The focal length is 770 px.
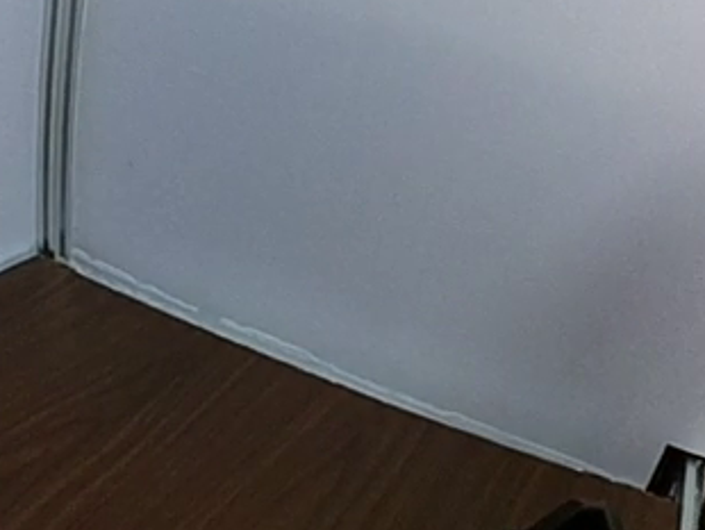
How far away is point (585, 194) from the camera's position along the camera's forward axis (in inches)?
23.91

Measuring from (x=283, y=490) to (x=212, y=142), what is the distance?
0.36 meters

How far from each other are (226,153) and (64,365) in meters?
0.26

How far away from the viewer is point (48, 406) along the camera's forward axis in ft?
1.95

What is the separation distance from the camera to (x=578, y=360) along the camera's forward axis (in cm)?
65.6

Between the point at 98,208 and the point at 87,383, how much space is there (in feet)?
0.90

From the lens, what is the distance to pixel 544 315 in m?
0.66

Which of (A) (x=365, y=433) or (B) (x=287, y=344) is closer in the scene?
(A) (x=365, y=433)

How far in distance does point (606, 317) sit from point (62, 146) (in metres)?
0.61

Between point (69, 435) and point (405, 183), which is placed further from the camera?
point (405, 183)

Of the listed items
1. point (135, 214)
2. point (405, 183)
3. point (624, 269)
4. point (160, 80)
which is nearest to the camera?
point (624, 269)

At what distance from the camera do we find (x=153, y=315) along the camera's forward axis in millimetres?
750

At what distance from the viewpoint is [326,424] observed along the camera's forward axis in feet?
2.09

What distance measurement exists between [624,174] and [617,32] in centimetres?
11.4

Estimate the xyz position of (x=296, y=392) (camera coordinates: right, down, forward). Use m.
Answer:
(-0.050, 0.113, 0.673)

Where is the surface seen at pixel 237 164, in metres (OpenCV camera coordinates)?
(-0.113, -0.097, 0.741)

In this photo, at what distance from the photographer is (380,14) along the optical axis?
63.1 centimetres

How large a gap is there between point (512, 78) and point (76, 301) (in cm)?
47.4

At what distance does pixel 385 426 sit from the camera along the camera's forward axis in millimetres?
645

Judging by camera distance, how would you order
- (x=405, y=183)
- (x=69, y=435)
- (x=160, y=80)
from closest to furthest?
(x=69, y=435), (x=405, y=183), (x=160, y=80)

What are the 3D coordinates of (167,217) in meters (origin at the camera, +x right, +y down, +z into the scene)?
(-0.198, -0.050, 0.801)

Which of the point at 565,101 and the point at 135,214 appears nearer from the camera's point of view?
the point at 565,101

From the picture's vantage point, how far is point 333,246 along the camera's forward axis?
0.72 m
